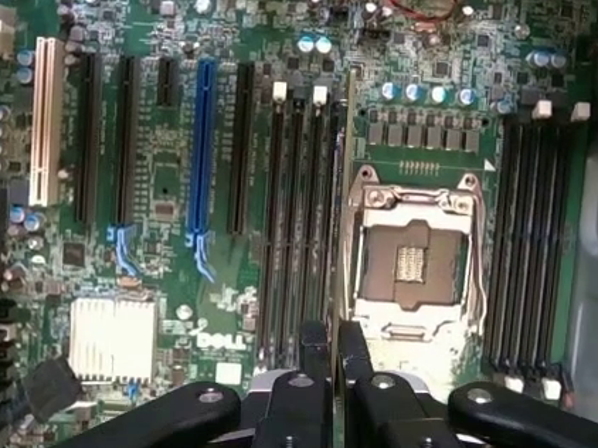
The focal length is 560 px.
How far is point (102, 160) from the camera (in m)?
0.296
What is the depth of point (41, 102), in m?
0.280
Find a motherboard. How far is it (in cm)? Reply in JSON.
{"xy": [227, 165], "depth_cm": 29.7}
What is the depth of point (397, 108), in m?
0.296
